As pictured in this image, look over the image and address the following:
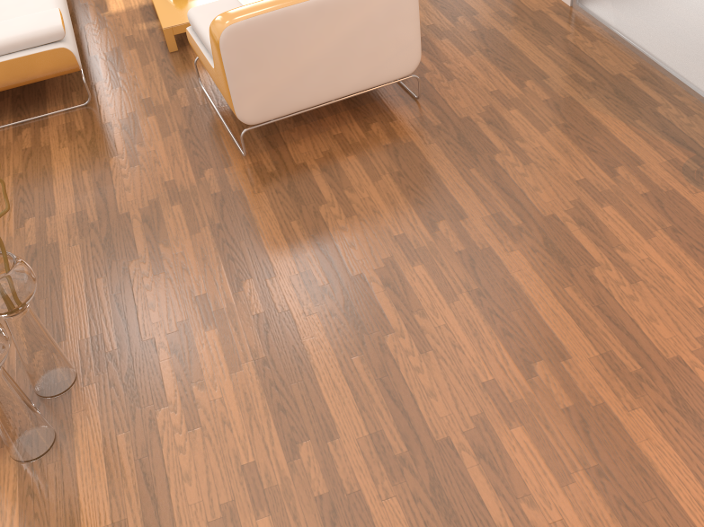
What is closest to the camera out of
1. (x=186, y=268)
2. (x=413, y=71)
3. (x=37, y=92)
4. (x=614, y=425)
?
(x=614, y=425)

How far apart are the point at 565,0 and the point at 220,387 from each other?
10.0 ft

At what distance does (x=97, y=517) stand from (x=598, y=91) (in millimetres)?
2836

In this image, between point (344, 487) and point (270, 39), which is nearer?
point (344, 487)

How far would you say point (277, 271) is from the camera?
306cm

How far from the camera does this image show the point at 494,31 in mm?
4292

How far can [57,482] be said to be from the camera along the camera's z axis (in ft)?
8.06

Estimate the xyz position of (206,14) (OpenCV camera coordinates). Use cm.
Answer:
(-70, -120, 383)

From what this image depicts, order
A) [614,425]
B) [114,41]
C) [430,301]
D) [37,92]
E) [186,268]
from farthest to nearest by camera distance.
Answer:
[114,41], [37,92], [186,268], [430,301], [614,425]

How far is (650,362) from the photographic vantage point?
255 centimetres

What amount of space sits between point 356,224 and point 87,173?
1362 mm

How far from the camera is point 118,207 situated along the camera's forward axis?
3.48 meters

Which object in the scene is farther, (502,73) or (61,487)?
(502,73)

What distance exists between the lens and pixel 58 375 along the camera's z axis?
268cm

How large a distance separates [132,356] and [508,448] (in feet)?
4.37

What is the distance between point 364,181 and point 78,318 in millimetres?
1288

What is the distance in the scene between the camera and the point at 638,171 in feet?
10.7

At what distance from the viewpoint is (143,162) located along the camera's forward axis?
3723mm

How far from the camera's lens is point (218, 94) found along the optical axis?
13.5 ft

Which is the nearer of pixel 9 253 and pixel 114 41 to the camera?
pixel 9 253

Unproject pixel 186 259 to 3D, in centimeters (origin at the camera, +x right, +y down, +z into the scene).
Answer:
(-66, -1, 317)

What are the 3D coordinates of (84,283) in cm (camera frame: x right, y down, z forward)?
(-105, 8, 313)

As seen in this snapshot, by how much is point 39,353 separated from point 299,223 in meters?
1.14
